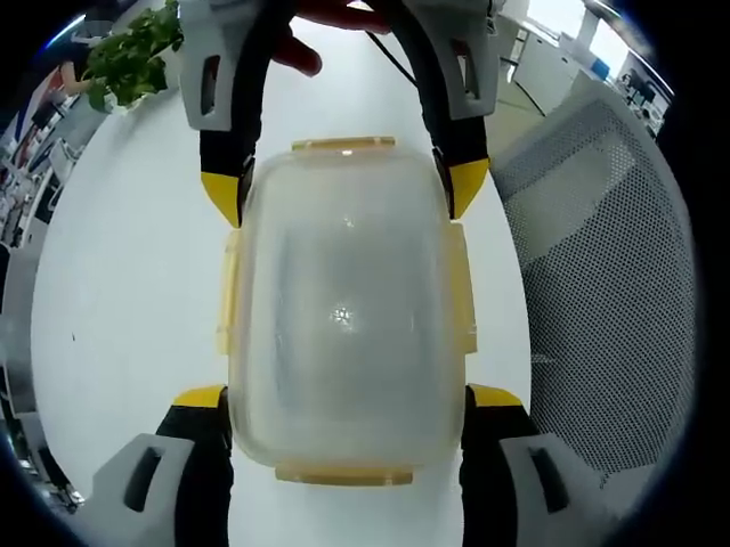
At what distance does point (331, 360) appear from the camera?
9.2cm

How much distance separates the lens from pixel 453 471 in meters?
0.14

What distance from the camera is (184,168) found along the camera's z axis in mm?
227

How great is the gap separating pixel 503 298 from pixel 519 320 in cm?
2.6

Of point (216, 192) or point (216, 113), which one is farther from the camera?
point (216, 192)

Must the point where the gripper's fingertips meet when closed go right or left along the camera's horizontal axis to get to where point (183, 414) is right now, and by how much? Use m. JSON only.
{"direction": "left", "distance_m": 0.062}

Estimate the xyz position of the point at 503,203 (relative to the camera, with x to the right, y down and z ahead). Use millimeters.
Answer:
(159, -79, 219)

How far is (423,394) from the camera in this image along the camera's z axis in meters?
0.09

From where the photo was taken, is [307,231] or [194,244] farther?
[194,244]

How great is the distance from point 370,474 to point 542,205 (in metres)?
0.25

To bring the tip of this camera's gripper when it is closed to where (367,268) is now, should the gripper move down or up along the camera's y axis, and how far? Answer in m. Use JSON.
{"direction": "up", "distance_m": 0.054}

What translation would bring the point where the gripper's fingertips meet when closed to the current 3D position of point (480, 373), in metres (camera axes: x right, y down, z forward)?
(0.098, 0.025, 0.035)

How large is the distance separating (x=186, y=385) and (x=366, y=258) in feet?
0.64

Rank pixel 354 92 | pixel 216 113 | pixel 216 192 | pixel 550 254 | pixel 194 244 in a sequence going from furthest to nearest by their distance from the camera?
1. pixel 354 92
2. pixel 194 244
3. pixel 550 254
4. pixel 216 192
5. pixel 216 113

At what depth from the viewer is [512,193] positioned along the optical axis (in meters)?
0.21

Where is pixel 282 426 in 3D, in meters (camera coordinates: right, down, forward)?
(-0.031, 0.063, 0.083)

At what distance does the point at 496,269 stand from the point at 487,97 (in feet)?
0.49

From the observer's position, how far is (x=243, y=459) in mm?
140

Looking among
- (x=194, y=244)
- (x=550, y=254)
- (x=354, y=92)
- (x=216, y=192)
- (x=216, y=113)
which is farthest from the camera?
(x=354, y=92)

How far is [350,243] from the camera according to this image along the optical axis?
0.349ft

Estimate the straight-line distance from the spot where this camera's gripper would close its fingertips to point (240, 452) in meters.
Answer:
0.14

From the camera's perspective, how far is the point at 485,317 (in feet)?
0.56

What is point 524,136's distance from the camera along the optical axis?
16.5 centimetres

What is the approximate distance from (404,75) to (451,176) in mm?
312

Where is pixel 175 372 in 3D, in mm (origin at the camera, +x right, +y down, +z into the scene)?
(-166, 88, 161)

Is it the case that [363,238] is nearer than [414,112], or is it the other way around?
[363,238]

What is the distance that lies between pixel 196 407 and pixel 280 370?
0.04m
